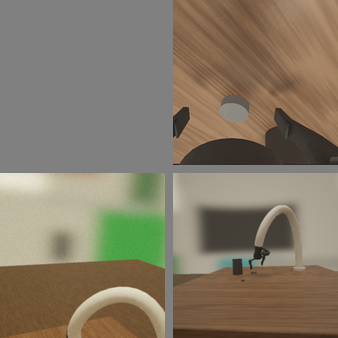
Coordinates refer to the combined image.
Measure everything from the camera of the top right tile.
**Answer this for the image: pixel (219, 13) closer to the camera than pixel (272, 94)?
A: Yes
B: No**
A

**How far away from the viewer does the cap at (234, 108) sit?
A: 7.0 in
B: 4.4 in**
A

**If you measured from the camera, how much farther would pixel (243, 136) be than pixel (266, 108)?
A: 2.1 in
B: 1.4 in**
A

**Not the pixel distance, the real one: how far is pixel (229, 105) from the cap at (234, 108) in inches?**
0.3 in

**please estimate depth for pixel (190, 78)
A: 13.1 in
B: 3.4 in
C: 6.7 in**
C

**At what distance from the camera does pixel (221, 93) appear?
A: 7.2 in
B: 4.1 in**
A

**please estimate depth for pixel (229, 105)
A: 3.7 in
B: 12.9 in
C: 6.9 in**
C

